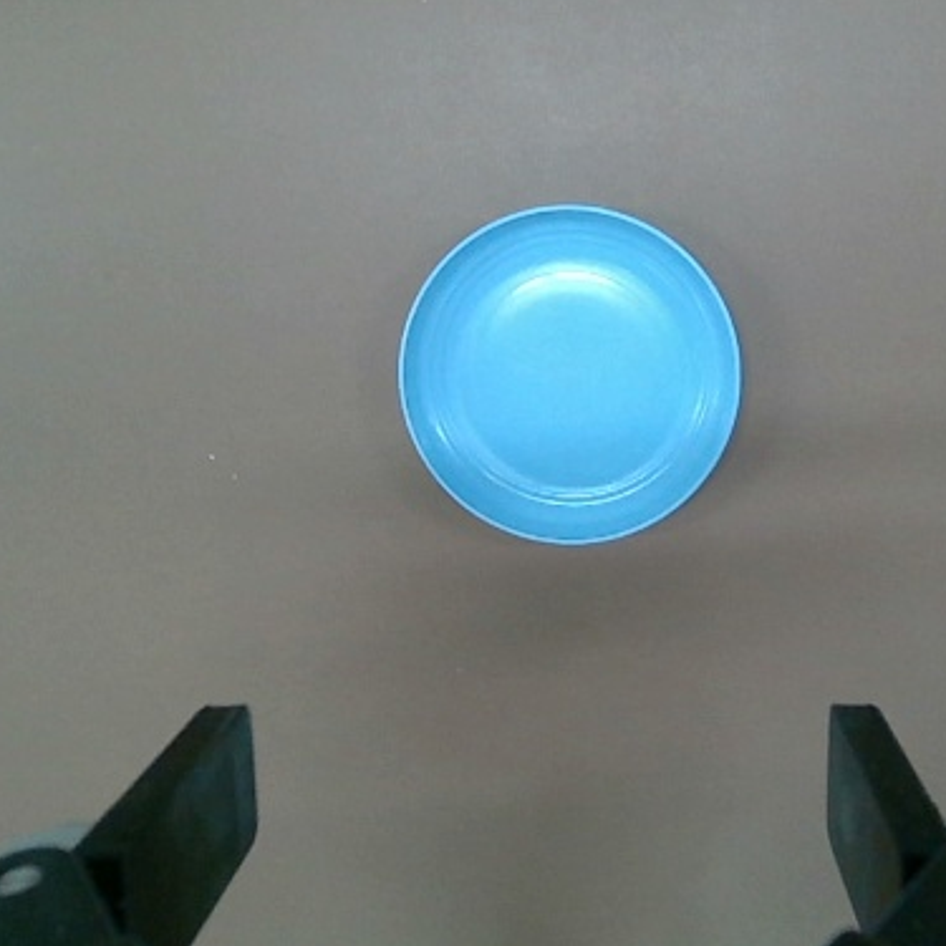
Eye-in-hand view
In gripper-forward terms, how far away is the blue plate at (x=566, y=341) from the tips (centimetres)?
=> 41.4
